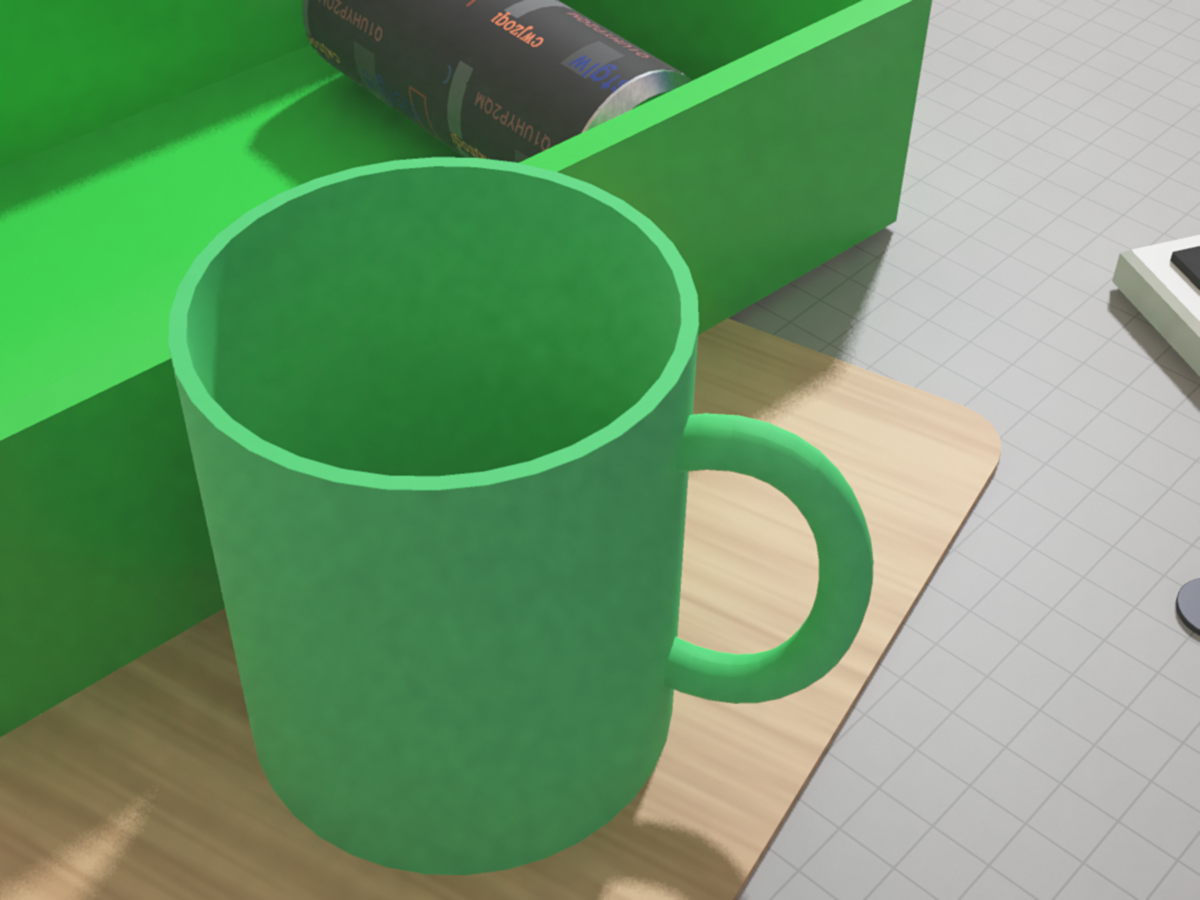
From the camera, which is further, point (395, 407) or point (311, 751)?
point (395, 407)

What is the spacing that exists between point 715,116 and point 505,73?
0.08 meters

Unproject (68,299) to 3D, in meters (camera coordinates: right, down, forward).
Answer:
(-0.146, -0.041, 0.460)

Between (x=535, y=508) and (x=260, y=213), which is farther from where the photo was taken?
(x=260, y=213)

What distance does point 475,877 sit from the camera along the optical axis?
13.12 inches

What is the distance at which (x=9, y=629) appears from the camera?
342mm

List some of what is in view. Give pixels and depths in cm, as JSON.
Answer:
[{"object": "can", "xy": [488, 68], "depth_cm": 46.5}]

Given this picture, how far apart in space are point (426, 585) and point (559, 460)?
32 millimetres

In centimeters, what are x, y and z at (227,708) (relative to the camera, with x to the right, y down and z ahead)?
(-8.1, 5.6, 36.3)

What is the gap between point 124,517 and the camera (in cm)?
34.7

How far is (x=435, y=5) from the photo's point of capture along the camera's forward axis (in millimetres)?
481

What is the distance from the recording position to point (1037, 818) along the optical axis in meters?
0.35

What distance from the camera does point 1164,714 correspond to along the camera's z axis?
1.207ft

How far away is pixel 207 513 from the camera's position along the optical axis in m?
0.30

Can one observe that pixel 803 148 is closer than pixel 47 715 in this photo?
No

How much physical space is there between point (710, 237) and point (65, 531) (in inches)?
7.19

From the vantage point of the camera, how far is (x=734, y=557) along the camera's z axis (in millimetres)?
397

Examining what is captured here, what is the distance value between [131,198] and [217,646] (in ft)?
0.58
